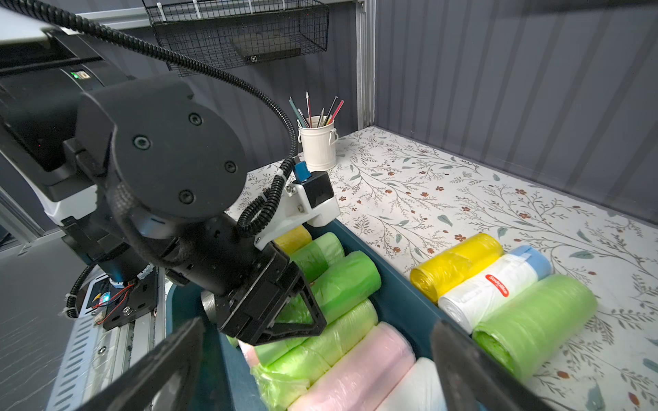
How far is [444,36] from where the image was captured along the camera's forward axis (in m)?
0.568

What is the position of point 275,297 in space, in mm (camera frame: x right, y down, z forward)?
(-34, 69, 179)

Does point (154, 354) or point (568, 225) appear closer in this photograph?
point (154, 354)

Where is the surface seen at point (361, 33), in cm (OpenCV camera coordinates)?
(14.0, -51.6, 75.7)

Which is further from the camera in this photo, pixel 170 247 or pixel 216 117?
pixel 170 247

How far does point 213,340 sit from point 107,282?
254 mm

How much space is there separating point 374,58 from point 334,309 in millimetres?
805

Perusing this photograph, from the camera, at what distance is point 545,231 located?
1.241 feet

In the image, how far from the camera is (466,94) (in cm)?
56.7

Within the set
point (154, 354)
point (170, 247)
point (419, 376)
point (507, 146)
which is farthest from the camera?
point (507, 146)

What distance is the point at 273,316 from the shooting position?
0.586 ft

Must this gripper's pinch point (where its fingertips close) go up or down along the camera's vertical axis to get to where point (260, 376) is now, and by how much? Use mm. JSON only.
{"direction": "down", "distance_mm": 102}

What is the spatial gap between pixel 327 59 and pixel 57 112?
0.761 meters

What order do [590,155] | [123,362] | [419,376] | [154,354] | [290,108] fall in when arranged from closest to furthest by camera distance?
[154,354], [419,376], [123,362], [590,155], [290,108]

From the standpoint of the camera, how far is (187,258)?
0.163m

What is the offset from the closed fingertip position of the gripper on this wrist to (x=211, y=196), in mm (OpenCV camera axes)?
(-51, -53, 13)

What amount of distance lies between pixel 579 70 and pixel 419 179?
0.303m

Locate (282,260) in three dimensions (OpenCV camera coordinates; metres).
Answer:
(-0.028, 0.041, 0.176)

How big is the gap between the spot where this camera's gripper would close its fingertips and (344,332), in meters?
0.175

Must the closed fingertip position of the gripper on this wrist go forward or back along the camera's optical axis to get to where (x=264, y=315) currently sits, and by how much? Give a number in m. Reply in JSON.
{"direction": "forward", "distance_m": 0.081}

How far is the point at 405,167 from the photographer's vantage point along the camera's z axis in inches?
23.46

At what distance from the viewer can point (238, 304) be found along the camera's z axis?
164 mm

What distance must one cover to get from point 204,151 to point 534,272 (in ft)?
1.251

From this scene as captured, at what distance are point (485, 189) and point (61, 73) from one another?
61.1 centimetres

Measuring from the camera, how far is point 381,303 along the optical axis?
0.307 metres

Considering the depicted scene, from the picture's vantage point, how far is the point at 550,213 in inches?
15.98

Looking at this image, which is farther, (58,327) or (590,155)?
(590,155)
